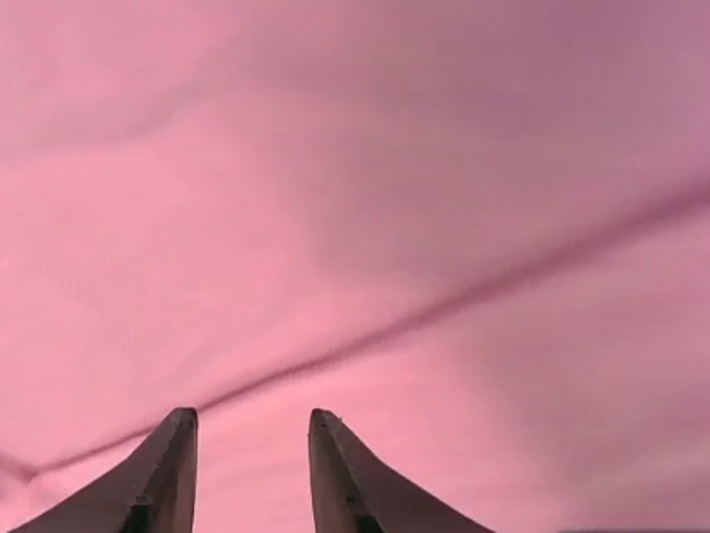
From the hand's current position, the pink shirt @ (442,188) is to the right.
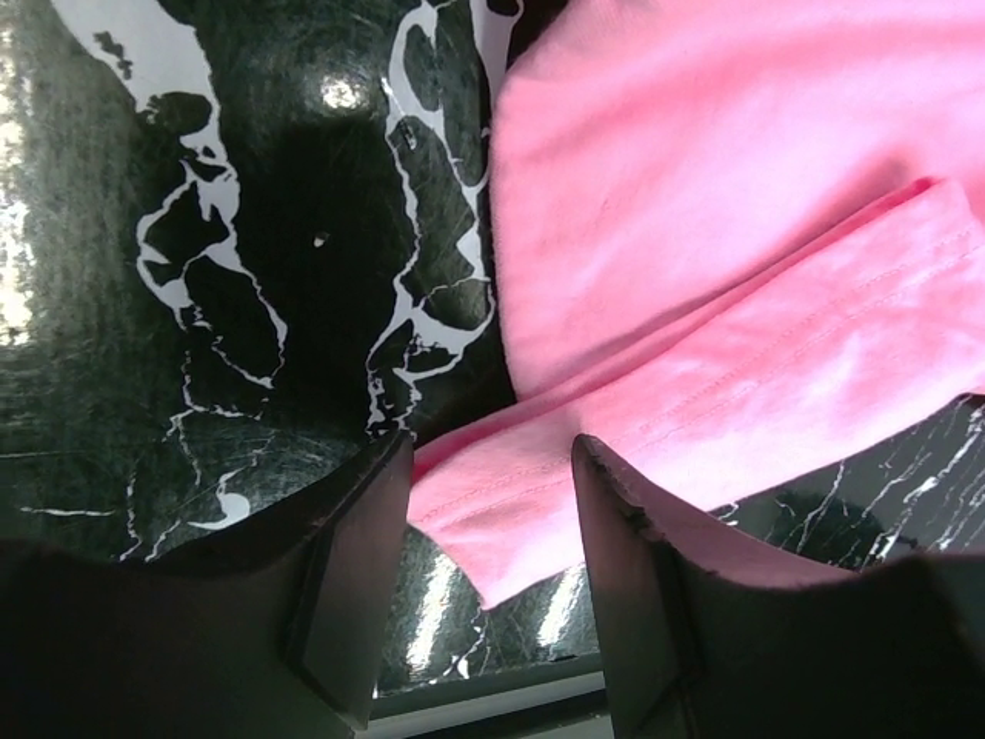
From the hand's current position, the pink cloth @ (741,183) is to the right.
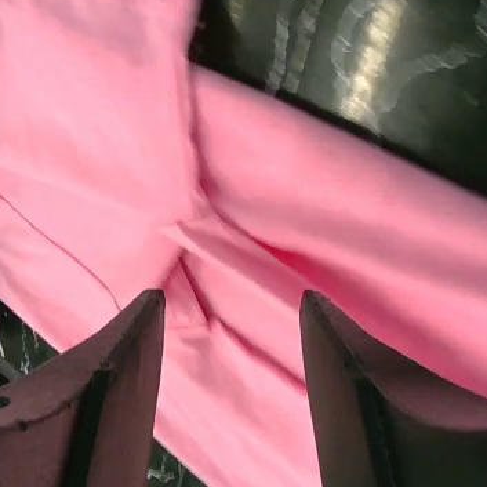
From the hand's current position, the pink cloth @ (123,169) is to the left.
